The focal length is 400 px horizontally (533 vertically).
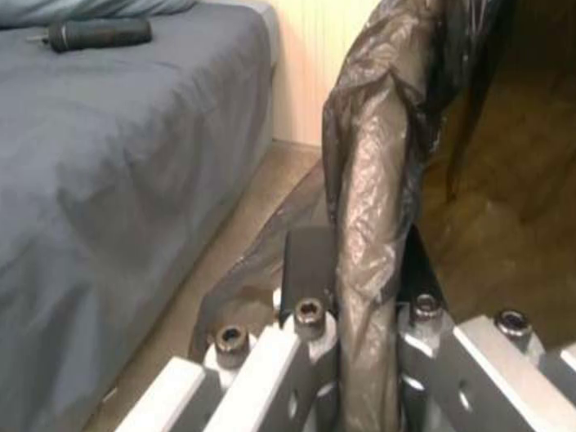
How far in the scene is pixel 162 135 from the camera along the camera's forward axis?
0.565m

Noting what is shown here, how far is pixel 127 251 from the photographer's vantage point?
50.6 centimetres

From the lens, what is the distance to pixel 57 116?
0.518 meters

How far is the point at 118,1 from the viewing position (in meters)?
0.798

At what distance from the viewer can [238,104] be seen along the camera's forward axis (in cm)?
75.6

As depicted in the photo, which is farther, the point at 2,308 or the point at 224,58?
the point at 224,58

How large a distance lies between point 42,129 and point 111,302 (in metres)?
0.180

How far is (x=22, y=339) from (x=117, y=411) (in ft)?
0.753

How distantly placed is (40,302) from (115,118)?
0.653 feet

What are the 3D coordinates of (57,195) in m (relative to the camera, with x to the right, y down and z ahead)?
(-0.238, -0.016, 0.425)

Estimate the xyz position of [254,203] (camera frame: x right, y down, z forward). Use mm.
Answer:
(-76, -21, 914)

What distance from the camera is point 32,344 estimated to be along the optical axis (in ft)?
1.315

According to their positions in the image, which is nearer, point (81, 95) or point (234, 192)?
point (81, 95)

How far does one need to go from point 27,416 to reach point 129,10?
611mm

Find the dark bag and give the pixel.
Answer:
[377, 150]

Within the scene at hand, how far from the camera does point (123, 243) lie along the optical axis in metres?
0.501

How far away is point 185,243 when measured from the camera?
0.631 meters

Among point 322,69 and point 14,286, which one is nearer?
point 14,286
